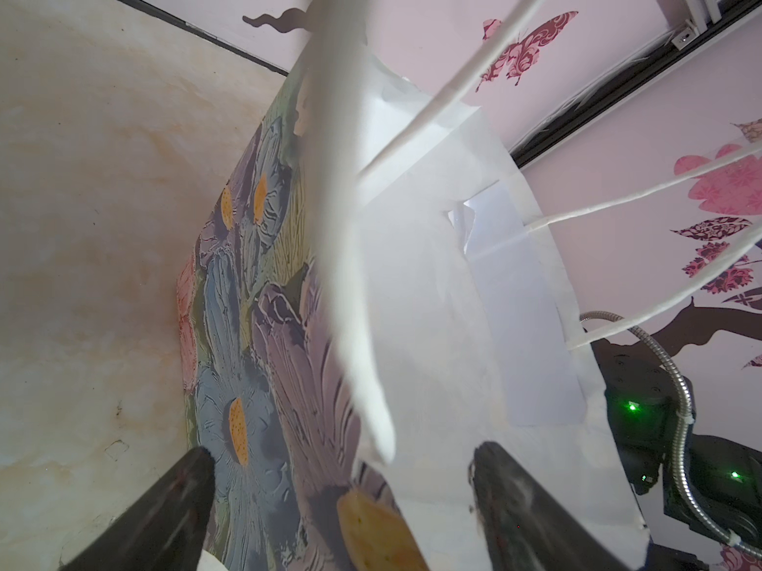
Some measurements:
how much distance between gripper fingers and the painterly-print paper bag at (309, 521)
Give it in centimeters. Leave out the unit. 2.5
